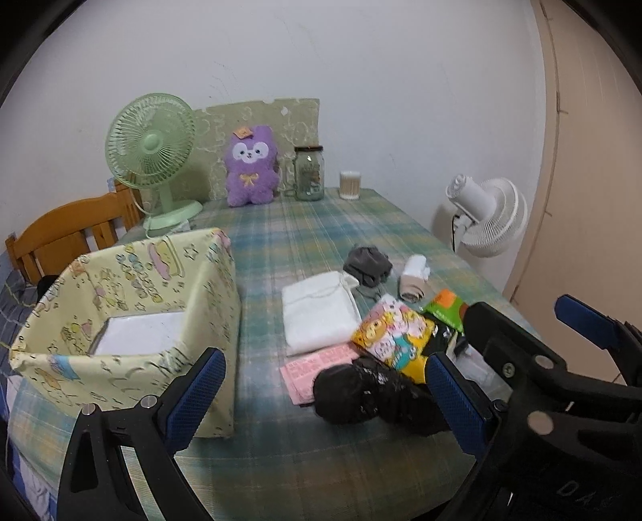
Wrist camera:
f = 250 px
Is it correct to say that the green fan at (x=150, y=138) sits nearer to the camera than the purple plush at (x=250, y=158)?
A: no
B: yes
B
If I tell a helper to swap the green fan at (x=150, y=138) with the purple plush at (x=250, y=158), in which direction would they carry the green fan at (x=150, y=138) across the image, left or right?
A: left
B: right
B
